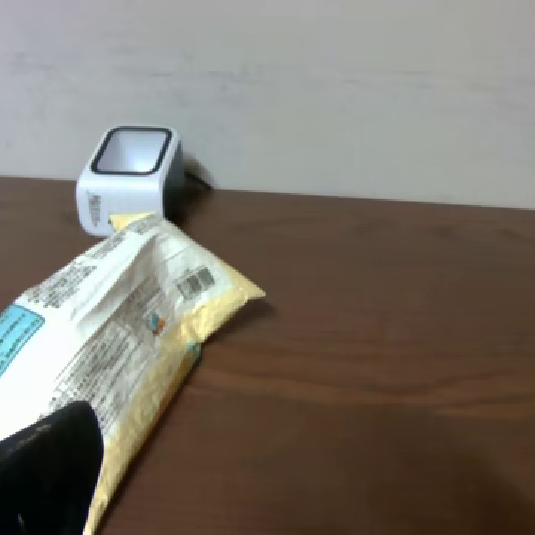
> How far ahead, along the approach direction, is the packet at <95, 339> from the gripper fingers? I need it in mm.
158 mm
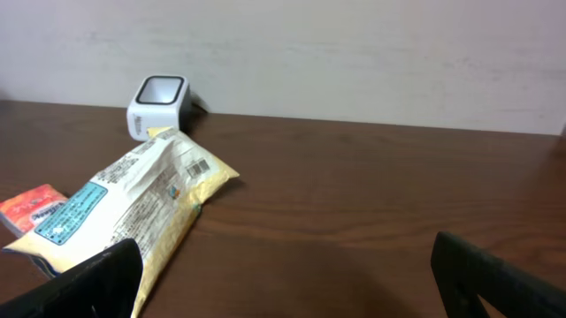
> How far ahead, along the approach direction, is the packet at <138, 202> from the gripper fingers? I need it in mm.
157 mm
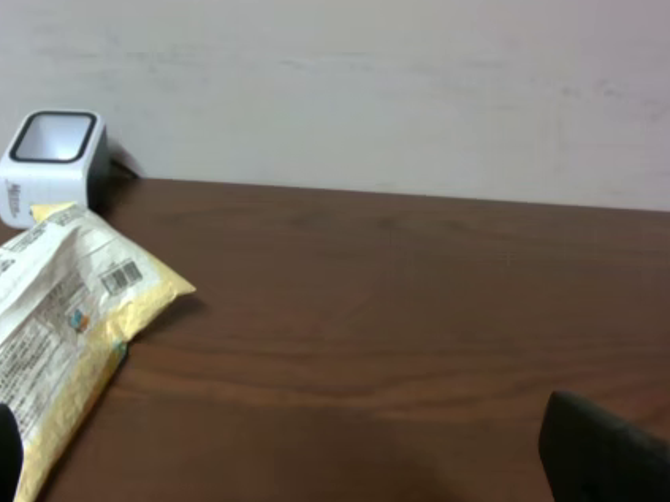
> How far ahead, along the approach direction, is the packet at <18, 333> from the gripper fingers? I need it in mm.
161 mm
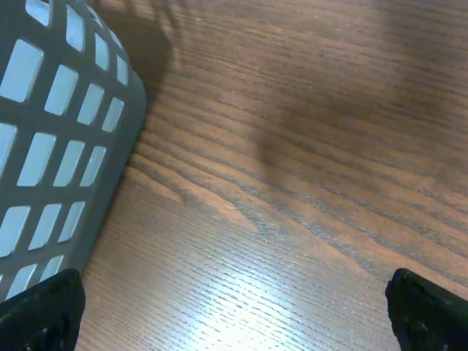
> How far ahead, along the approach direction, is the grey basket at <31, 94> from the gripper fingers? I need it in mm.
59 mm
